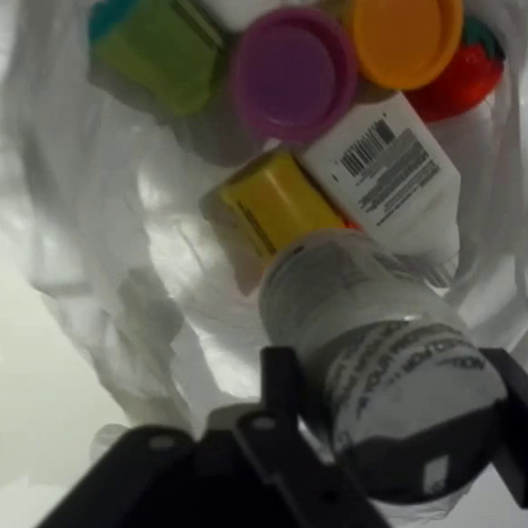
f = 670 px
Input: Which half of the picture (left or right) would you mask so that the part of the white barcoded container near (389, 170) stays visible?
Output: left
Input: Pulling the bottle near (348, 297) to centre it in the picture: is the trailing edge its left or right side?
Output: right
Input: Suppose someone pokes the green tub near (161, 48) so it slides right in the picture; does it go away from the centre or toward the centre of the frame?
Output: toward the centre
